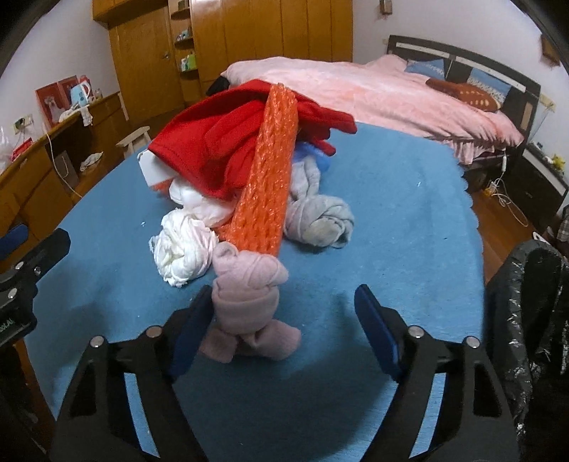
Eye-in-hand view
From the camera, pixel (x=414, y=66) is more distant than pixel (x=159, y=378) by one hundred twenty-nine centimetres.
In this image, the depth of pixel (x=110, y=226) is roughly twenty centimetres.
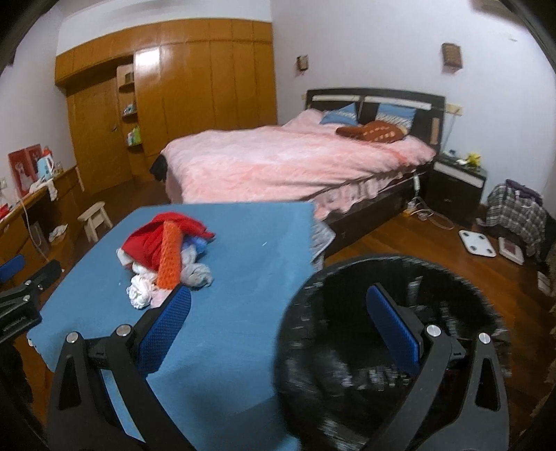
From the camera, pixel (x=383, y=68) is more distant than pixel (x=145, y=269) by one hundred thirty-one centimetres.
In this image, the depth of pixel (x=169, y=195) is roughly one hundred fifty-nine centimetres.
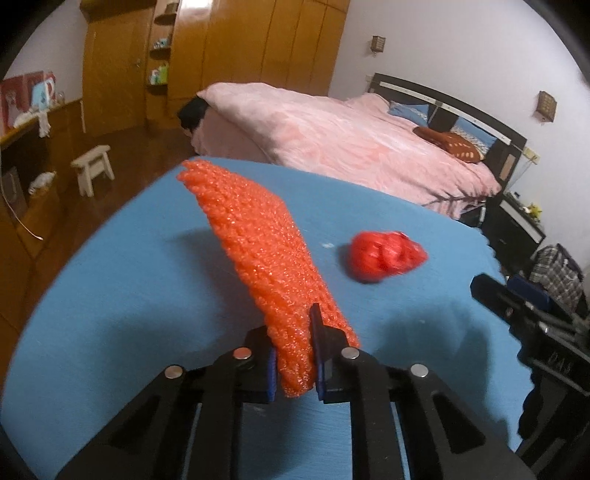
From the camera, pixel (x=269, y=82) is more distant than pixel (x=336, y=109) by one hundred twenty centimetres.
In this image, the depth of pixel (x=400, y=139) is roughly eighty centimetres.
